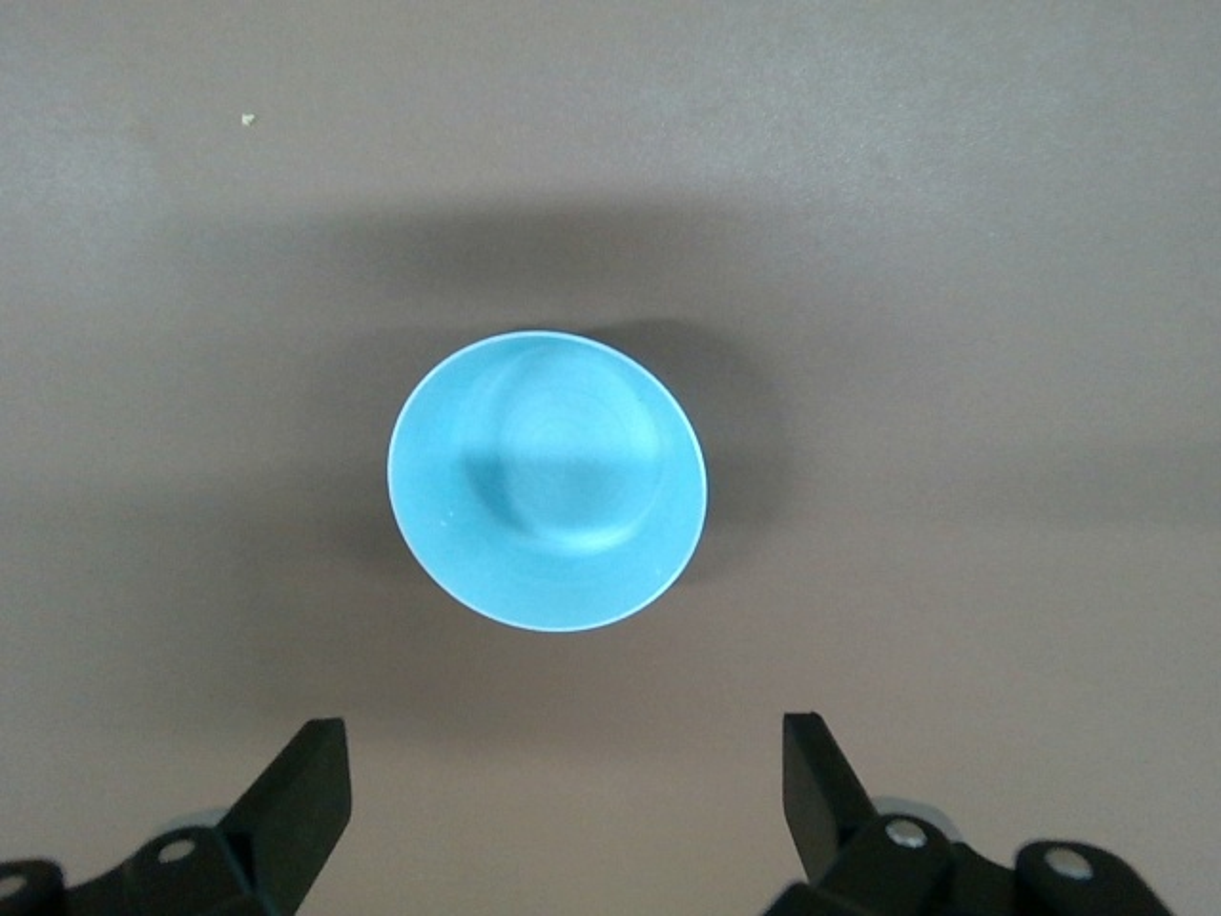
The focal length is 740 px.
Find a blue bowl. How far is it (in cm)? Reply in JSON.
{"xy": [548, 481], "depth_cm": 32.3}
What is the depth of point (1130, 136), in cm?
25.4
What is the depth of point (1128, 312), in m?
0.273
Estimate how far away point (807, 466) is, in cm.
30.7
